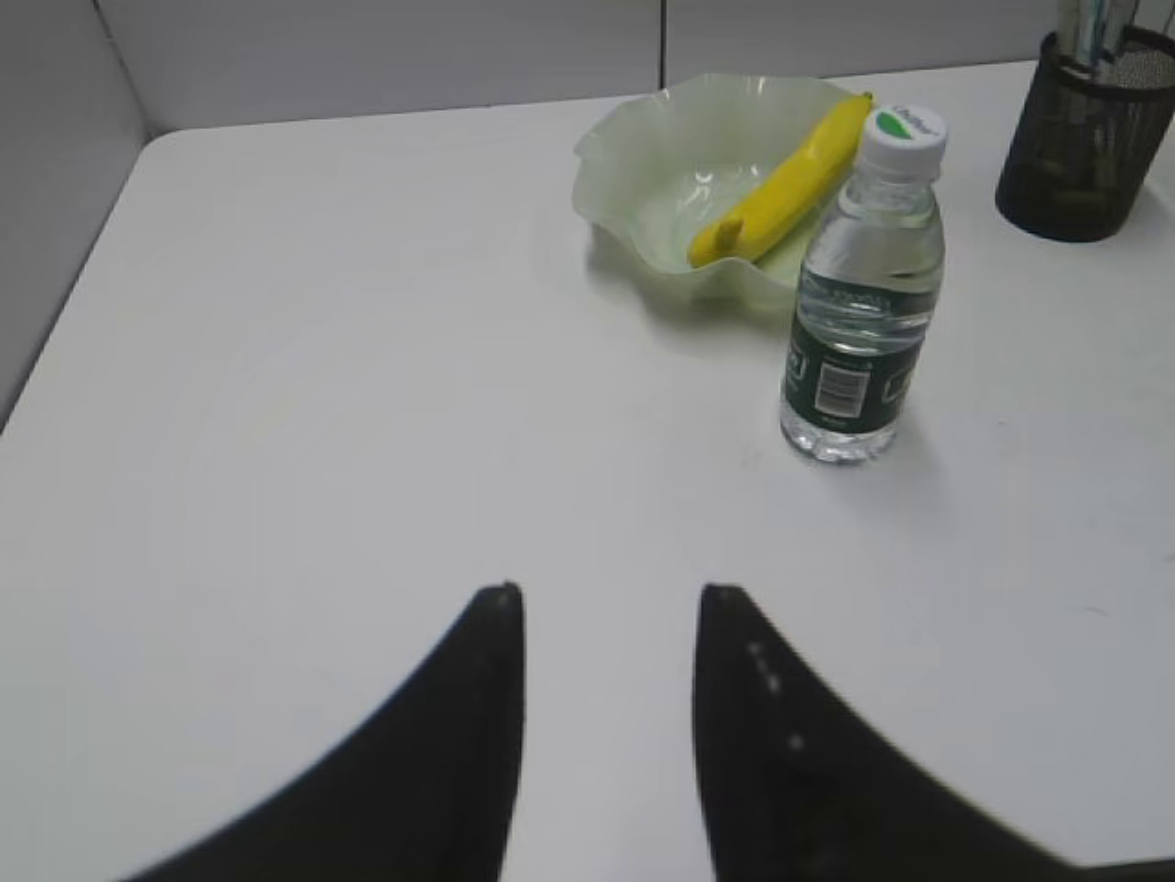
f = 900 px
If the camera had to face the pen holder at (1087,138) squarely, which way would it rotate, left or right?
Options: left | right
right
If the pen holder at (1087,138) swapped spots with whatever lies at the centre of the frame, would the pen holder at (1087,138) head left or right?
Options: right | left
left
